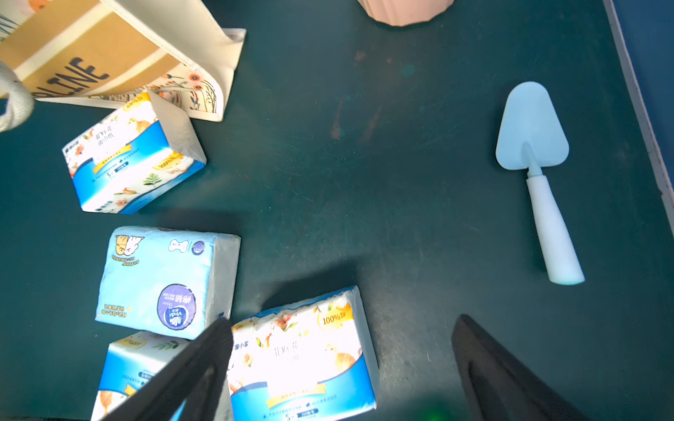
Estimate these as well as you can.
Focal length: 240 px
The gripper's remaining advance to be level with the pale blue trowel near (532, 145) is 20.7 cm.
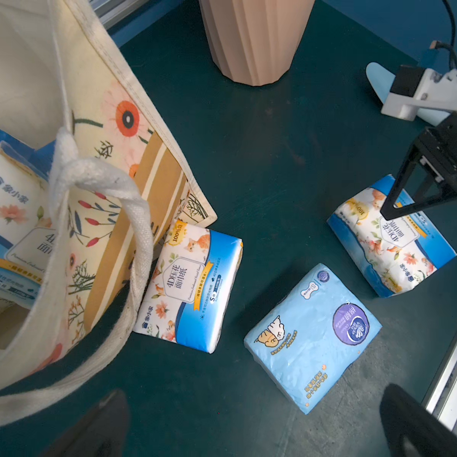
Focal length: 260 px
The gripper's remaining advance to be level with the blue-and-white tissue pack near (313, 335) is 15.1 cm.
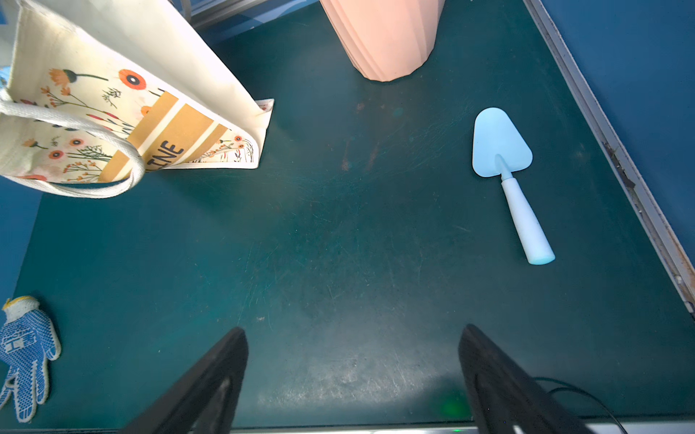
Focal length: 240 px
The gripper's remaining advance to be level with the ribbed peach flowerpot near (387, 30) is 33.1 cm.
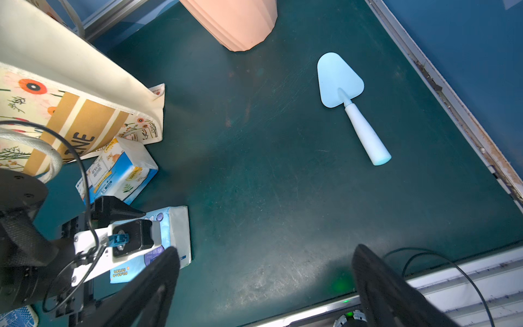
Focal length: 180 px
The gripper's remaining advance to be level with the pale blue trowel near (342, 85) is 28.4 cm.
